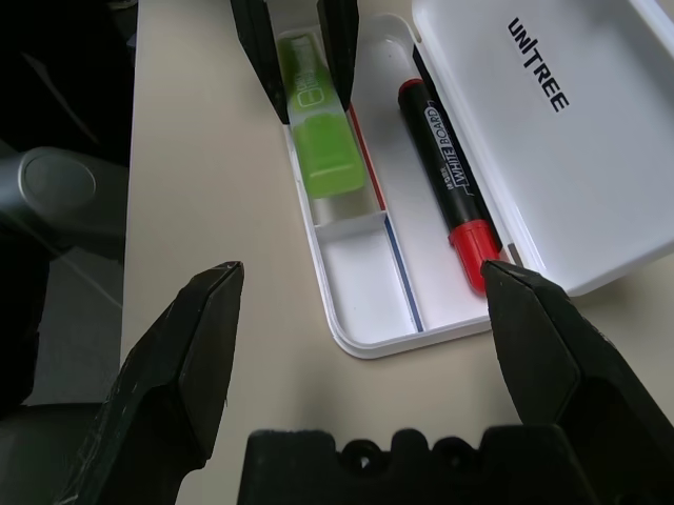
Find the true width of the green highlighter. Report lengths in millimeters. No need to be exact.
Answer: 25 mm
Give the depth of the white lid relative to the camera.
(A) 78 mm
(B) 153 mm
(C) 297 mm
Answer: B
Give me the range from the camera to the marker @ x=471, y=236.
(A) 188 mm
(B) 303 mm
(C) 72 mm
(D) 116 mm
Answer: A
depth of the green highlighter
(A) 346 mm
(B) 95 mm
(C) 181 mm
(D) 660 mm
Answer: C
